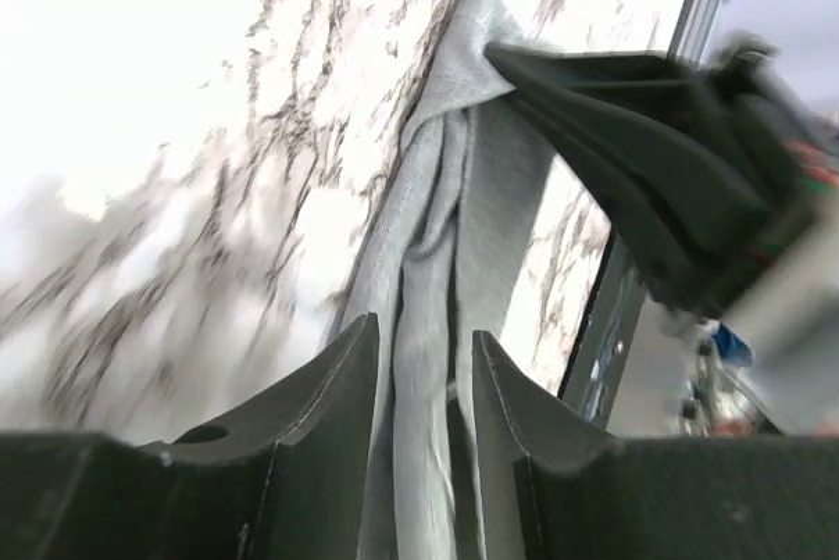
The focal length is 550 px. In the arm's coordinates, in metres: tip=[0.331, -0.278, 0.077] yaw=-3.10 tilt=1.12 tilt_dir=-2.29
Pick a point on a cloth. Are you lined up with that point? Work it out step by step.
Cloth: pixel (436, 273)
Spot straight below the gripper: (299, 316)
Gap right in the image ≈ 0.051 m
Gap up in the image ≈ 0.009 m
Image right, in the arm's axes = (cos(yaw), sin(yaw)) = (cos(-3.10), sin(-3.10)) = (-0.999, -0.042)
Image up, in the arm's axes = (-sin(yaw), cos(yaw)) = (0.042, -0.999)
Move = gap right × image right + gap up × image up = 0.051 × (-0.999, -0.042) + 0.009 × (0.042, -0.999) = (-0.051, -0.011) m
Goal = tip + move = (0.331, -0.278) + (-0.051, -0.011) = (0.280, -0.289) m
Distance to move = √((-0.051)² + (-0.011)²) = 0.052 m
Lined up (within 0.02 m)? 0.052 ≥ 0.02, so no
